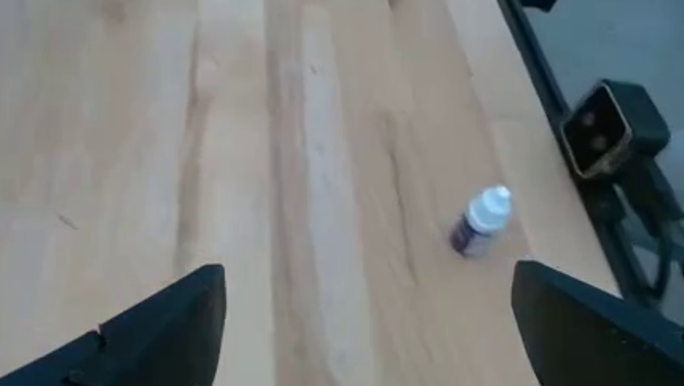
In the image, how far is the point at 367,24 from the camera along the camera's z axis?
37.5 cm

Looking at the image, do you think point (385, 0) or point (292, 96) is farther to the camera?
point (385, 0)

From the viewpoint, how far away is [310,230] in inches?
10.64

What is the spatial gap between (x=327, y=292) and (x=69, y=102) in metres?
0.184

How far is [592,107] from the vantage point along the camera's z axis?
30.6 centimetres

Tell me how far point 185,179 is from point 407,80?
0.532ft

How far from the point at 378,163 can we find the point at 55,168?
0.580ft

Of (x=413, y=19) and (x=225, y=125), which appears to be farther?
(x=413, y=19)

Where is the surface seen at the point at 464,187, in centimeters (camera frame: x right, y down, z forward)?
(7.1, -0.3, 30.5)

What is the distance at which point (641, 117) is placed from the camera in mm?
287

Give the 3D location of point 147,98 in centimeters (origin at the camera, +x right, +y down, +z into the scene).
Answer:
(-11.6, -5.6, 30.2)

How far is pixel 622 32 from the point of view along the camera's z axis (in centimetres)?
198.6

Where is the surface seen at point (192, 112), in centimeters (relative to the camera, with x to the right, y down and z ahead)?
(-8.9, -4.8, 30.1)

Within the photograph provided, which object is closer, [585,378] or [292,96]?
[585,378]

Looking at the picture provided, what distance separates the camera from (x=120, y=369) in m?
0.063

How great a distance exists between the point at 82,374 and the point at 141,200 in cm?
21.6

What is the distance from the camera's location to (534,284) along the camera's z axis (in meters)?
0.099

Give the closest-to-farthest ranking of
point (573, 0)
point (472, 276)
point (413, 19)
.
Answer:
point (472, 276)
point (413, 19)
point (573, 0)

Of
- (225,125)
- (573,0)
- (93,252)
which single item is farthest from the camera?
(573,0)

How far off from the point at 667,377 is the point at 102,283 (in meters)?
0.228

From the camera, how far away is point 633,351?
0.073m

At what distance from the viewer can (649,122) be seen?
286 millimetres

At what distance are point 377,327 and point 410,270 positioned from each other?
3.7cm
